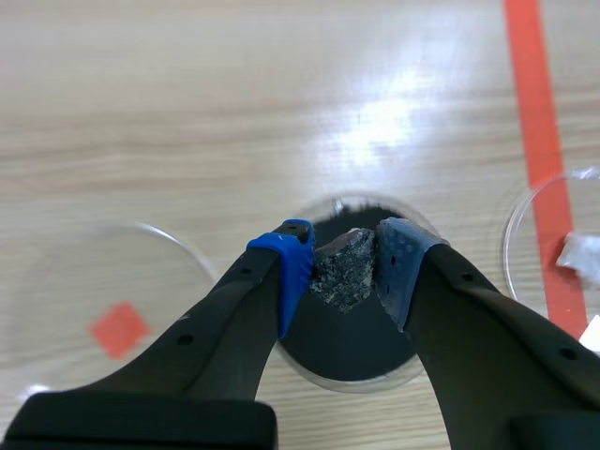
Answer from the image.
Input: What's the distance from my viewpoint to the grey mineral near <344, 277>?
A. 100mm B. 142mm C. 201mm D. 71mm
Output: B. 142mm
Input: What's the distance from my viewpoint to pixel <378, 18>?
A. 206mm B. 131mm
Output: A. 206mm
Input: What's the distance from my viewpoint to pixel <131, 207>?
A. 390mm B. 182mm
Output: B. 182mm
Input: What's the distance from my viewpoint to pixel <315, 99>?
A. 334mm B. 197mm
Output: B. 197mm
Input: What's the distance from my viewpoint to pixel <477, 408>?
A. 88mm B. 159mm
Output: A. 88mm
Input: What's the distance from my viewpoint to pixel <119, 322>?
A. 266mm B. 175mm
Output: B. 175mm
